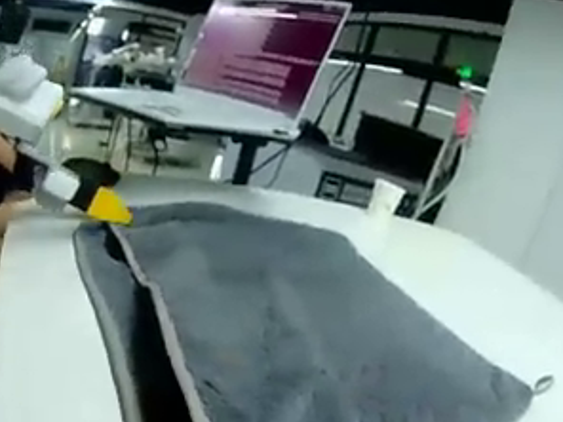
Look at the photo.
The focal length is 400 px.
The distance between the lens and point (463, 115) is 259.9 cm.
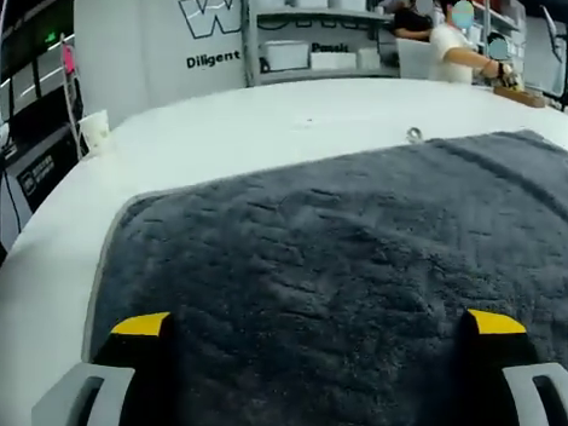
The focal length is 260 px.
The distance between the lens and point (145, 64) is 180.6 cm.
